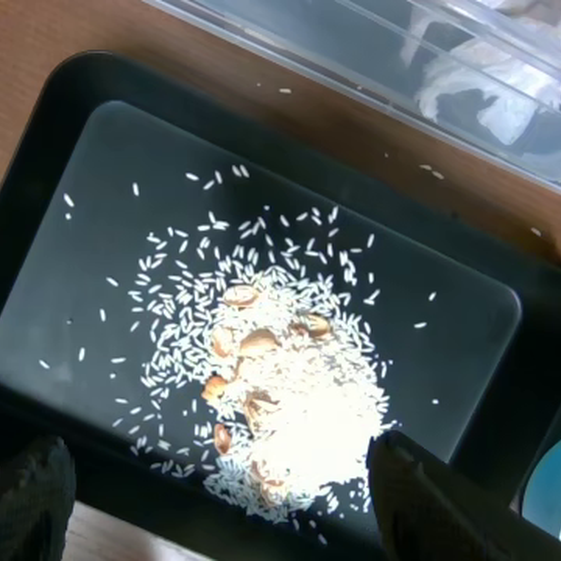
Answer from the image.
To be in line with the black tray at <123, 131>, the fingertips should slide five centimetres left.
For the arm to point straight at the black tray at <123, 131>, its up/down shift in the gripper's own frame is three centimetres up.
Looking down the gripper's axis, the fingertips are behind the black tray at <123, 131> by nineteen centimetres.
